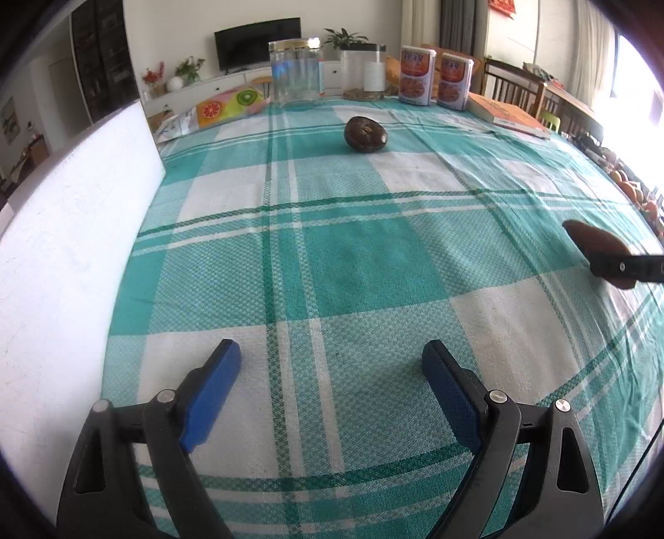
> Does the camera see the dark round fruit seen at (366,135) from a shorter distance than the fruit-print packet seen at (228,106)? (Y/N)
Y
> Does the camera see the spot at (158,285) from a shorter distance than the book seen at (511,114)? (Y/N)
Y
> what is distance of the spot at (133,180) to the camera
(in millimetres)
168
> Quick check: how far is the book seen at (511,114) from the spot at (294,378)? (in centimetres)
61.1
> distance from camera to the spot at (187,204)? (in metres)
0.195
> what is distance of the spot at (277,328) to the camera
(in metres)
0.123
